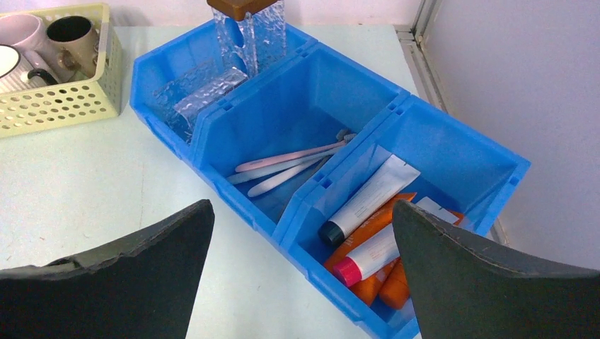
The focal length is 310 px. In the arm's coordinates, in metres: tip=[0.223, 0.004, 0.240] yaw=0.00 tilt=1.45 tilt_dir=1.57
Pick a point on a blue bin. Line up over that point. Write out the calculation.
Blue bin: at (318, 95)
Spot straight below the gripper: (304, 296)
Error right in the picture ≈ 0.022 m
Error up in the picture ≈ 0.296 m
Picture right, in the arm's axes = (cos(yaw), sin(yaw)) = (cos(0.00), sin(0.00)) = (1.000, 0.000)
Picture up, in the arm's axes = (-sin(yaw), cos(yaw)) = (0.000, 1.000)
Move = error right × picture right + error up × picture up = 0.022 × (1.000, 0.000) + 0.296 × (0.000, 1.000) = (0.022, 0.296) m
Target = tip + move = (0.223, 0.004) + (0.022, 0.296) = (0.245, 0.300) m
Distance to move = √(0.022² + 0.296²) = 0.297 m
Already lined up (within 0.02 m)? 0.297 ≥ 0.02, so no
